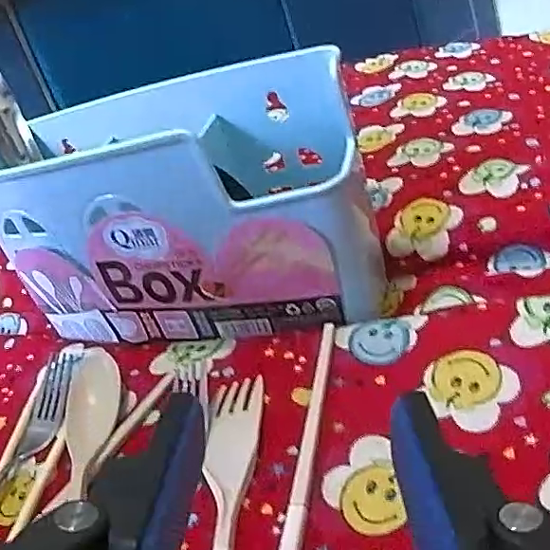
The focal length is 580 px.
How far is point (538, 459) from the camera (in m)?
0.17
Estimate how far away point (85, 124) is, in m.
0.29
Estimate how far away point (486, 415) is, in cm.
19.4
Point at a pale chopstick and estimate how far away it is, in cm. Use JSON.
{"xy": [292, 541], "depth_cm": 17.2}
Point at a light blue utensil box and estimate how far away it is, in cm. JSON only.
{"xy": [177, 219], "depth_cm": 23.6}
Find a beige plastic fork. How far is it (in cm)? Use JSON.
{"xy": [229, 513], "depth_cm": 18.8}
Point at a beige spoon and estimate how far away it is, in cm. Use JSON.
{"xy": [87, 423], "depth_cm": 23.5}
